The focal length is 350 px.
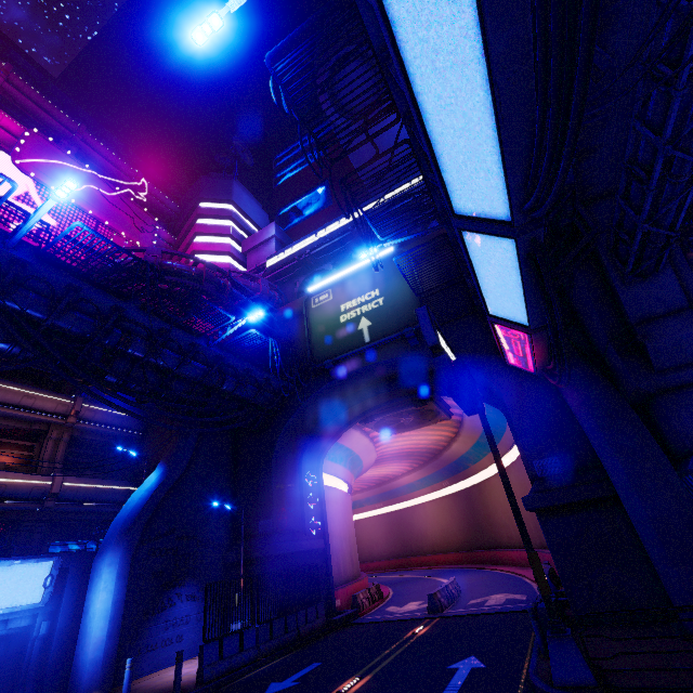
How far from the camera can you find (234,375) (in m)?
18.9

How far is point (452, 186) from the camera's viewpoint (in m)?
7.24

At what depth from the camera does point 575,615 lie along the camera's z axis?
451 inches

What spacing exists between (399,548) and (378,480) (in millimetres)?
10423

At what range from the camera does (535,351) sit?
41.3ft

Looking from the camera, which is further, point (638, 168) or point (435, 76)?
point (638, 168)

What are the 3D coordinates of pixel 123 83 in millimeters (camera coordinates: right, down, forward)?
(-33554, -39596, 52250)

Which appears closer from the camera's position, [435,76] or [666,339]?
[435,76]

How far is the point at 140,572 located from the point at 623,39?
2404 centimetres

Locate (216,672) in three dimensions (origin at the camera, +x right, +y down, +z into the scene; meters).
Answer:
(-4.55, 11.37, 12.07)

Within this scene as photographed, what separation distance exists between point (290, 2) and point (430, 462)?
209 feet

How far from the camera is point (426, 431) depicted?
33.2m

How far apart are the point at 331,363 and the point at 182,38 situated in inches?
2254

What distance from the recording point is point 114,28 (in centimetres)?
4903

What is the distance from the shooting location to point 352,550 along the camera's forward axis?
90.4ft

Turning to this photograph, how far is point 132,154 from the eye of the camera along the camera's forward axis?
1603 inches

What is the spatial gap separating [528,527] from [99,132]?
58017 millimetres

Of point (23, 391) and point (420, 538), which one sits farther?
point (420, 538)

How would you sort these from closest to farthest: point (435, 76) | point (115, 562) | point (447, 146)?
point (435, 76), point (447, 146), point (115, 562)

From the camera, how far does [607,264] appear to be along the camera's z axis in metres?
11.9

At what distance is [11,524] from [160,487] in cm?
871

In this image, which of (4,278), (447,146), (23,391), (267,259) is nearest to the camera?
(447,146)

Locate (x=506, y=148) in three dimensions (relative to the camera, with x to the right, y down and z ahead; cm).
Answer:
(261, -323, 566)
